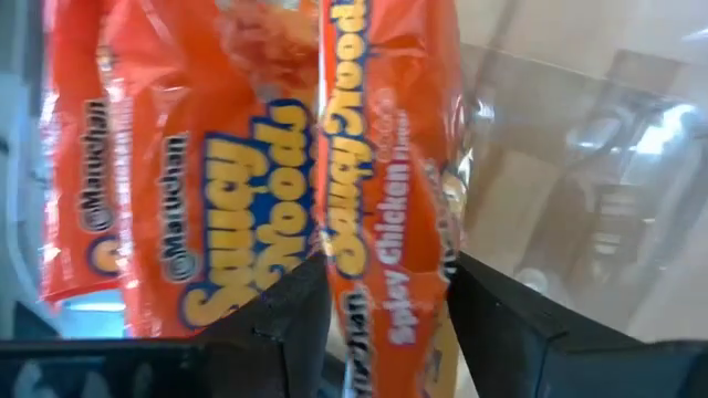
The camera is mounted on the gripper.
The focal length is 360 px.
**Question:** What's the distance from my viewpoint to pixel (x=600, y=310) (cm)? Reply in plain English.
**Answer:** Around 16 cm.

**Question:** Looking at this photo, what's the depth of pixel (x=193, y=81) (cm)? Reply in plain English.
**Answer:** 11 cm, roughly.

**Question:** Order pixel (x=222, y=366) and pixel (x=516, y=274) by distance to the camera: which is closest? Reply in plain English.
**Answer:** Pixel (x=222, y=366) is nearer the lens.

**Question:** If I'm looking through this camera, how far away is pixel (x=597, y=22) (cm)? Reply in plain English.
**Answer:** Around 15 cm.

